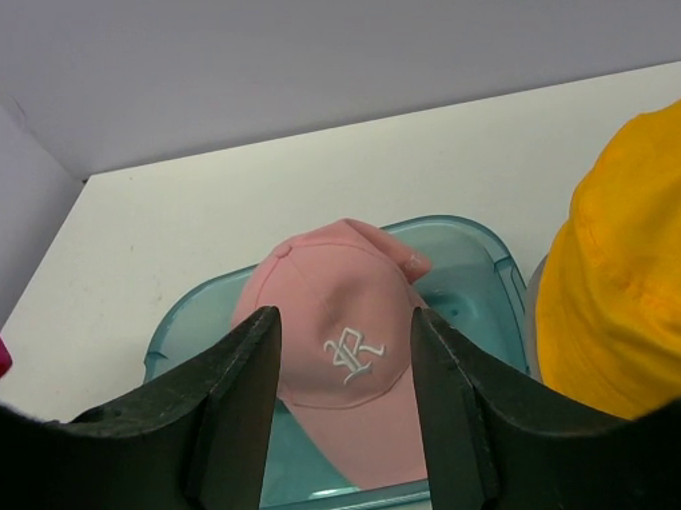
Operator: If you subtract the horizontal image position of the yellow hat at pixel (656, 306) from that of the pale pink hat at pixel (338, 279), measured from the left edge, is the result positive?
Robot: No.
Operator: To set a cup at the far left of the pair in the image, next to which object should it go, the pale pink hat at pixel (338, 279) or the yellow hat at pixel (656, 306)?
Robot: The pale pink hat.
